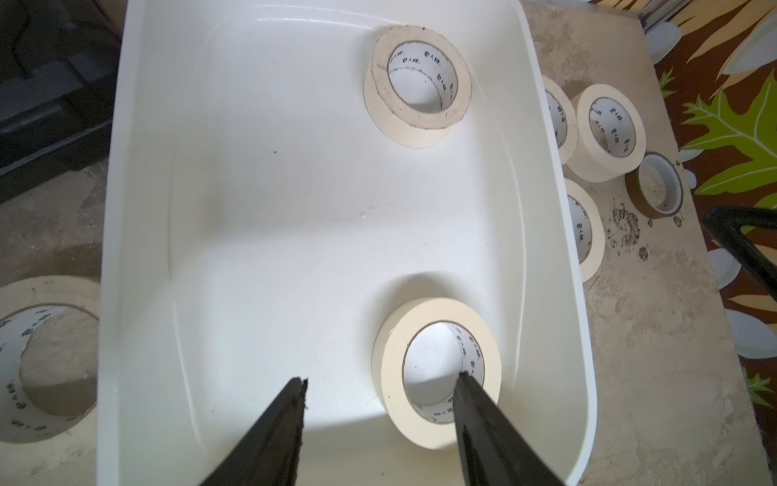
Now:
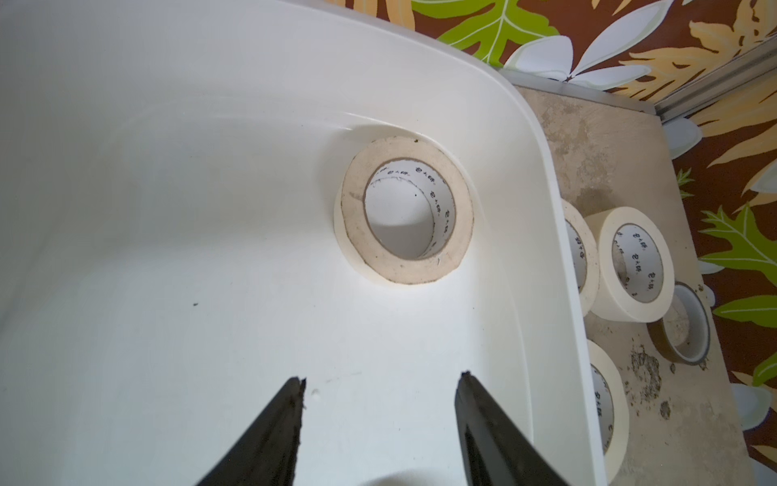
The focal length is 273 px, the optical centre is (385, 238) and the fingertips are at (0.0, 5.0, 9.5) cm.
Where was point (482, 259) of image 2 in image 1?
[481, 122]
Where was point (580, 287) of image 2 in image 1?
[561, 140]
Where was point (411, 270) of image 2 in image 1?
[426, 120]
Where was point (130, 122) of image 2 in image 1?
[218, 24]
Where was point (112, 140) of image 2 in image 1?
[209, 36]
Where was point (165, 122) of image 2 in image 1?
[239, 25]
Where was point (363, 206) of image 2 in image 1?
[387, 75]
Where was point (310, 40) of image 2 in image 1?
out of view
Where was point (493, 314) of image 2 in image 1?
[491, 160]
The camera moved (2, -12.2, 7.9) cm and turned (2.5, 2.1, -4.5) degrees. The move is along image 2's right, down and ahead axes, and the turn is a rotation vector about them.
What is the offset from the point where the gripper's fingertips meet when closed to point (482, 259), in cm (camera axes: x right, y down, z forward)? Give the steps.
Match in image 1: (481, 122)
Lens distortion: small, but non-square pixels can throw off triangulation
Depth ≈ 25.5 cm
Right of the camera = (x - centre x) * depth / focal length = (482 - 385) * 25.5 / 273 = 9.1 cm
Down from the camera = (y - centre y) * depth / focal length = (259 - 238) * 25.5 / 273 = 2.0 cm
Offset = (right, down, depth) - fingertips = (9.1, 2.0, 25.5) - (0.0, 5.0, 9.5) = (9.1, -3.0, 16.0) cm
If I closed now, would that point be between the fingertips? no
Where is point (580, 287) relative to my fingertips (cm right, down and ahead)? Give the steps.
Match in image 1: (561, 140)
Lens distortion: small, but non-square pixels can throw off triangulation
Depth ≈ 26.4 cm
Right of the camera ≈ 19.0 cm
Down from the camera ≈ 4.4 cm
Offset = (right, down, depth) - fingertips = (19.0, 4.4, 26.4) - (0.0, 5.0, 9.5) = (19.0, -0.6, 16.9) cm
If I closed now, would that point be between the fingertips? no
